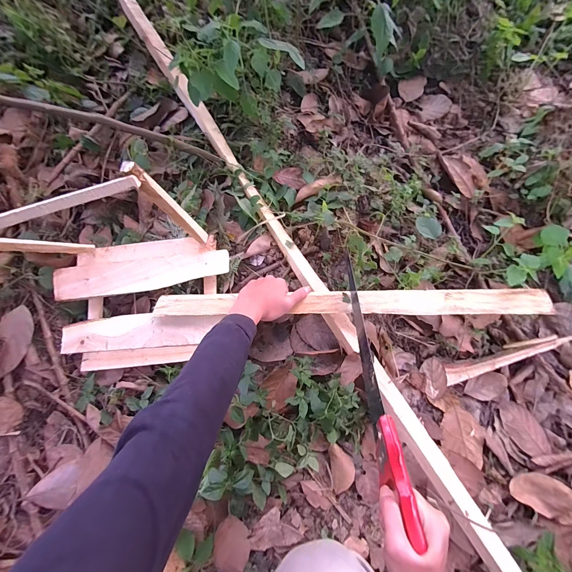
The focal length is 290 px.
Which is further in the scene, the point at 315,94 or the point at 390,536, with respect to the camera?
the point at 315,94

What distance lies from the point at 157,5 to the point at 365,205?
2.565 ft

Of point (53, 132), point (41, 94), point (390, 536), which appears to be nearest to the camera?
point (390, 536)

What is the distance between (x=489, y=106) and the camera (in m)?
0.791

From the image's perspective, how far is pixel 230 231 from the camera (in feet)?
2.096

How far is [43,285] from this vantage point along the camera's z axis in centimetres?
58.1

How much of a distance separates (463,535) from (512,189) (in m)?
0.775

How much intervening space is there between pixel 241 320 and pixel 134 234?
0.385 m

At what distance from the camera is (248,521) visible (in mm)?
532

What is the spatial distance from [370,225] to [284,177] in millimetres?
223

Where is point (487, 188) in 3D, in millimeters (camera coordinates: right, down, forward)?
(501, -242, 714)

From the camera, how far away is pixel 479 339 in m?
0.639

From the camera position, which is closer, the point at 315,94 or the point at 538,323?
the point at 538,323

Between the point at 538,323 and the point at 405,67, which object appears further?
the point at 405,67

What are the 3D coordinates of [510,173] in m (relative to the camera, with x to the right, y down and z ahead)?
(0.568, -0.283, 0.726)

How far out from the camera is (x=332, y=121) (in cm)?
75.3

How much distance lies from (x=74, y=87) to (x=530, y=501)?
4.368 feet

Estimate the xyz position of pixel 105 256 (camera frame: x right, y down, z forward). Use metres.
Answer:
(-0.375, -0.060, 0.596)

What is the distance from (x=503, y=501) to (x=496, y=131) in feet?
2.816

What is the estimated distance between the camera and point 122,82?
0.762 m

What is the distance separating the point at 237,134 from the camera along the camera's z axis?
0.696 m

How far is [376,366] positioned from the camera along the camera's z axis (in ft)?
1.833

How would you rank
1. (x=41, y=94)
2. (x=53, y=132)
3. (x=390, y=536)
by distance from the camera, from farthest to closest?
1. (x=53, y=132)
2. (x=41, y=94)
3. (x=390, y=536)
